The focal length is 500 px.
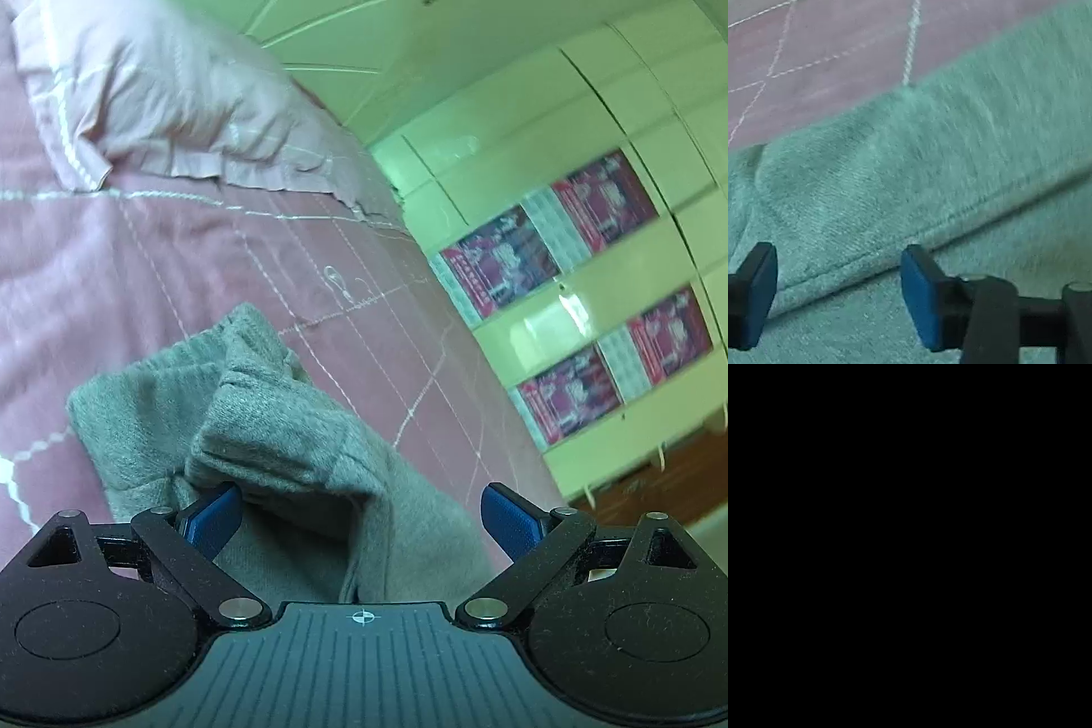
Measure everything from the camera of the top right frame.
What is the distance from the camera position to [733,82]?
0.455m

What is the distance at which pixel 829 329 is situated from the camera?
19.4 cm

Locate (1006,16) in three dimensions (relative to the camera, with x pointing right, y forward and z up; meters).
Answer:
(0.071, 0.337, 0.115)

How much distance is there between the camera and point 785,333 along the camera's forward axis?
0.200m

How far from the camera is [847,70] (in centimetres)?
38.1

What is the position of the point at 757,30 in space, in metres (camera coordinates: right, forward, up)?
(-0.169, 0.524, 0.170)

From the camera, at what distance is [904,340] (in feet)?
0.581

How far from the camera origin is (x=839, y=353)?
18.5cm

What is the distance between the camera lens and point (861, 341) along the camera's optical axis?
18.5 centimetres

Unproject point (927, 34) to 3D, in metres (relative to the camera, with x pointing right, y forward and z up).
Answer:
(0.015, 0.366, 0.110)

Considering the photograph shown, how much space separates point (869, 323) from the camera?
7.41 inches

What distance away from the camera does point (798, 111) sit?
1.203 feet
